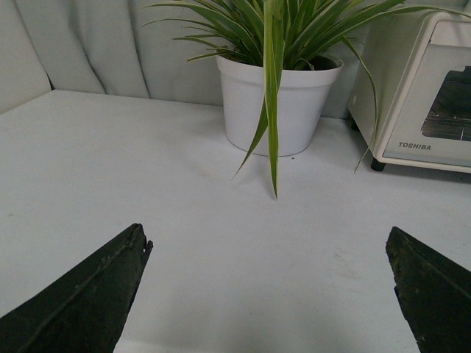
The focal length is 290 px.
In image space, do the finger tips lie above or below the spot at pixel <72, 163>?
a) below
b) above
a
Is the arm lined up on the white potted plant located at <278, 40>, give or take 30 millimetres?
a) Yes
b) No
b
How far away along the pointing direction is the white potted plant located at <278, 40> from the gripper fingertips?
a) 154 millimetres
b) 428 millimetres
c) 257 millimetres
c
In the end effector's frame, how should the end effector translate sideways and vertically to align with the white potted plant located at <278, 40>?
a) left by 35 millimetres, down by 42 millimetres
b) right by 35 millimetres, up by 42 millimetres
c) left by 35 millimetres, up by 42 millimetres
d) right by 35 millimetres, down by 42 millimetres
b
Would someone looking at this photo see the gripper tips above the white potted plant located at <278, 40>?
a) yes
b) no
b
